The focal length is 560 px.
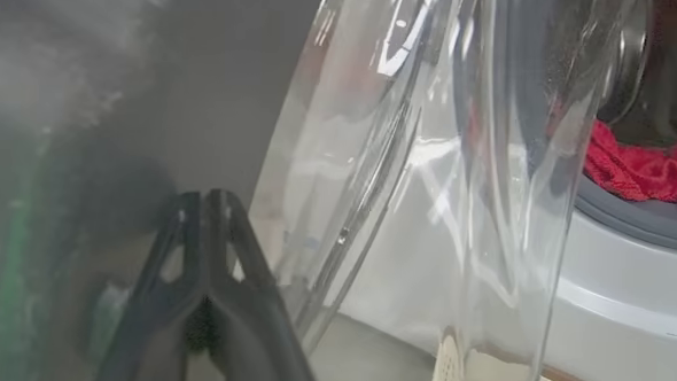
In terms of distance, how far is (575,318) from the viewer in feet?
1.883

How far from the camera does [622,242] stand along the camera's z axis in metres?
0.542

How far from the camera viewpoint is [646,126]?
2.753 feet

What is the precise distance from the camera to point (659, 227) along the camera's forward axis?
1.747ft
